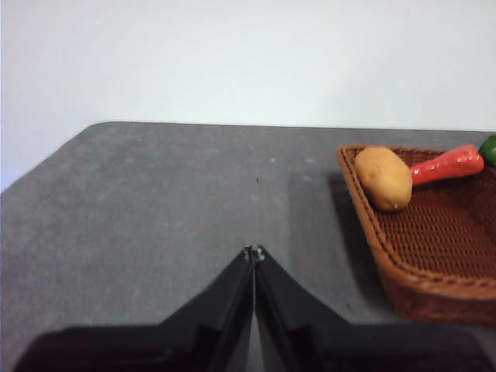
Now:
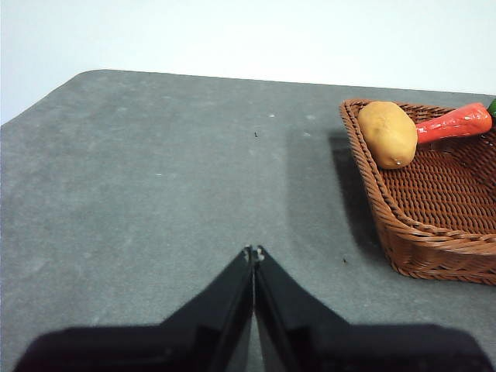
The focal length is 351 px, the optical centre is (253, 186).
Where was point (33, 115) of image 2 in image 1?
[46, 169]
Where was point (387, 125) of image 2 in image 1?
[381, 170]
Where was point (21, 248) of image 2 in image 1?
[34, 303]
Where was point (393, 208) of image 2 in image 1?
[389, 254]
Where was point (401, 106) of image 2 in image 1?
[395, 150]
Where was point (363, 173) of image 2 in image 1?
[360, 219]
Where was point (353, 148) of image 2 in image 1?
[351, 193]
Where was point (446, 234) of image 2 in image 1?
[443, 280]
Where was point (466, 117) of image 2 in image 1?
[459, 159]
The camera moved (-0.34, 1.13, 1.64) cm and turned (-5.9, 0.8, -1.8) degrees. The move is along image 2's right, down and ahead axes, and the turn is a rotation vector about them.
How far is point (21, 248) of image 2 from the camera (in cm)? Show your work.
Same point in image 1: (34, 303)
Lens distortion: small
With the camera's turn undone = (34, 303) rotated by (5.9, -0.8, 1.8) degrees = (30, 258)
Shift in y = 258 − 248 = 10 px
Pixels from centre = 258 − 186 = 72 px
Depth = (focal length × move down − pixels from centre × move ahead) / shift = (351 × 1.13 − 72 × 1.64) / 10 = (396.63 − 118.08) / 10 = 278.55 / 10 = 27.9 cm
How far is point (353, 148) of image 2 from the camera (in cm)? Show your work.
Same point in image 1: (351, 193)
Lens distortion: small
With the camera's turn undone = (351, 193) rotated by (5.9, -0.8, 1.8) degrees = (346, 160)
Shift in y = 160 − 148 = 12 px
Pixels from centre = 160 − 186 = -26 px
Depth = (focal length × move down − pixels from centre × move ahead) / shift = (351 × 1.13 − (-26) × 1.64) / 12 = (396.63 − (-42.64)) / 12 = 439.27 / 12 = 36.6 cm
